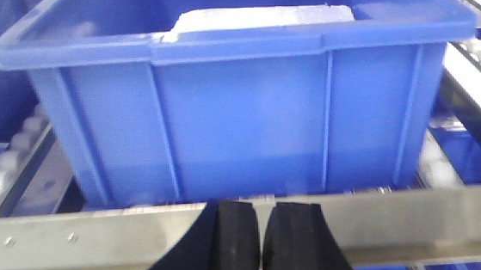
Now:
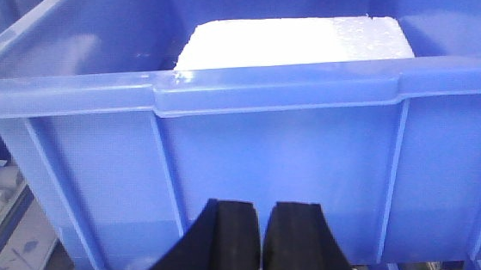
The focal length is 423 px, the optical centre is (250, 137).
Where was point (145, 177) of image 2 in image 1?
[143, 119]
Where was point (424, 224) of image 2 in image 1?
[357, 156]
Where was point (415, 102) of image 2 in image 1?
[337, 55]
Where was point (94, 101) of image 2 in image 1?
[106, 55]
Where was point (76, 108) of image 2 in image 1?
[93, 60]
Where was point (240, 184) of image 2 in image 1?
[215, 124]
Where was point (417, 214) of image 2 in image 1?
[350, 147]
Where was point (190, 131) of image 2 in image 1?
[176, 80]
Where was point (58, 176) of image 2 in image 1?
[77, 117]
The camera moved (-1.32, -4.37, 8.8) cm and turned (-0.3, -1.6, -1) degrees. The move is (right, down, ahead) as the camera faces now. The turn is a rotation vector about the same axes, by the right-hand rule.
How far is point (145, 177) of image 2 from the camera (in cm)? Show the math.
In image 1: (143, 119)
Lens distortion: small
Corrected for the turn = (143, 119) rotated by (0.3, 1.6, 1) degrees = (156, 115)
Disparity in y = 115 - 177 = -62 px
Pixels from centre = 115 - 137 = -22 px
Depth = (focal length * move down - pixels from centre * move ahead) / disparity = (423 * (-4.37) - (-22) * 8.8) / (-62) = (-1848.51 - (-193.6)) / (-62) = -1654.91 / (-62) = 26.7 cm
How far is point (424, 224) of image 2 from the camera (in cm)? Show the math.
In image 1: (357, 156)
Lens distortion: small
Corrected for the turn = (357, 156) rotated by (0.3, 1.6, 1) degrees = (369, 156)
Disparity in y = 156 - 224 = -68 px
Pixels from centre = 156 - 137 = 19 px
Depth = (focal length * move down - pixels from centre * move ahead) / disparity = (423 * (-4.37) - 19 * 8.8) / (-68) = (-1848.51 - 167.2) / (-68) = -2015.71 / (-68) = 29.6 cm
